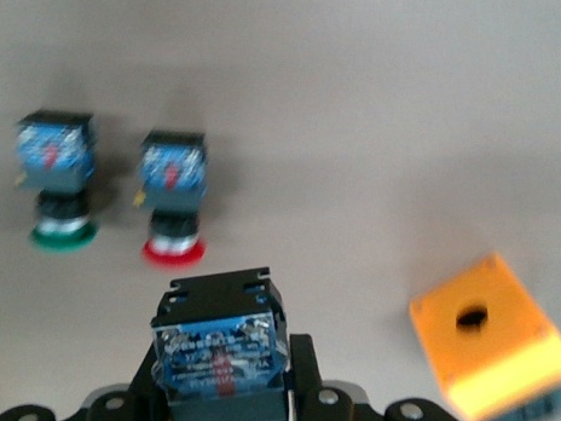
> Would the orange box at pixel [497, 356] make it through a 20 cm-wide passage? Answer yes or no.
yes
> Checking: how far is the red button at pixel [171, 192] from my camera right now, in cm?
It's 27.0 cm away.
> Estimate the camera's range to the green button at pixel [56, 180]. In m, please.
Looks like 0.267 m.
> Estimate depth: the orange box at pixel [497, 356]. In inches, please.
It's roughly 10.5 in from the lens.
